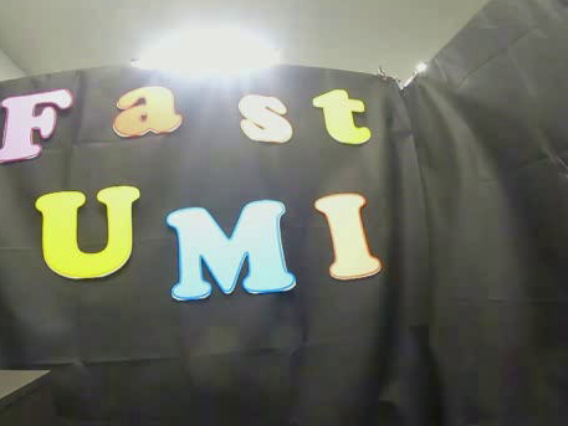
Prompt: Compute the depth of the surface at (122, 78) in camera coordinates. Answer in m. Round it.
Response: It's roughly 1.36 metres from the lens.

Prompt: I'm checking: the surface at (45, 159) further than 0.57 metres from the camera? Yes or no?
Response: Yes.

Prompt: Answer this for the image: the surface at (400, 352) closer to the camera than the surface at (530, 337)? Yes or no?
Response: No.

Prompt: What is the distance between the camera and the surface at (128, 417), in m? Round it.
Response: About 0.92 metres from the camera.

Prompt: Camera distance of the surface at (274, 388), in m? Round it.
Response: The depth is 1.03 metres.

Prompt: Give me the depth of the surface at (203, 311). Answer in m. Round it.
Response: About 1.08 metres from the camera.

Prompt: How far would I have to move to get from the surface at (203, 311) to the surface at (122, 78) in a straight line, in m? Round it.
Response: Looks like 1.01 metres.

